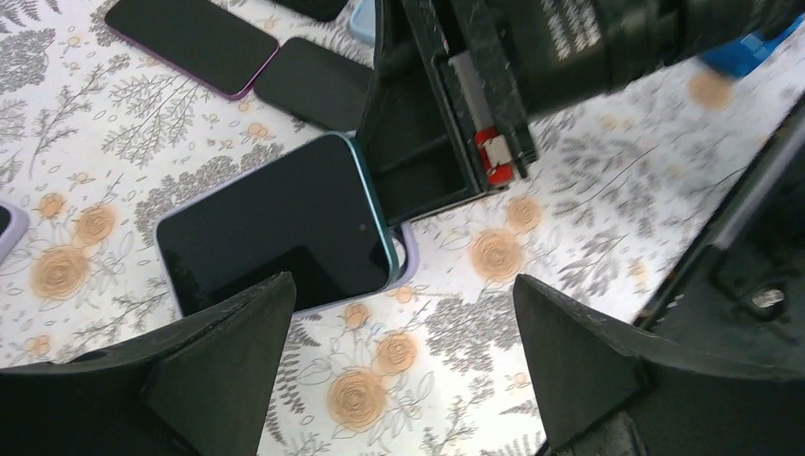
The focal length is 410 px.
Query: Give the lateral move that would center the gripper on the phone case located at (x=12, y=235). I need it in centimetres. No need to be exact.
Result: left 28 centimetres
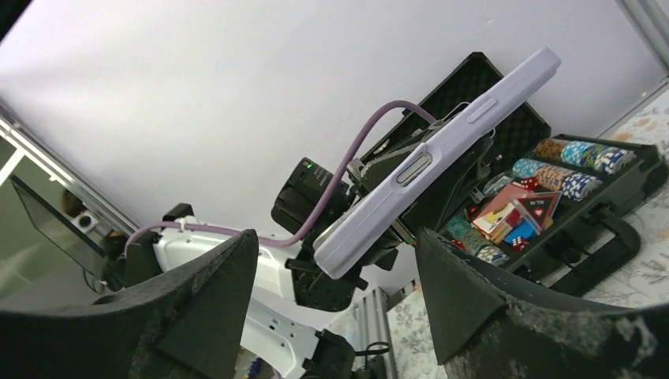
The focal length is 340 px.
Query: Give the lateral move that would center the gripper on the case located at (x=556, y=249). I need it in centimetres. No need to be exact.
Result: right 28 centimetres
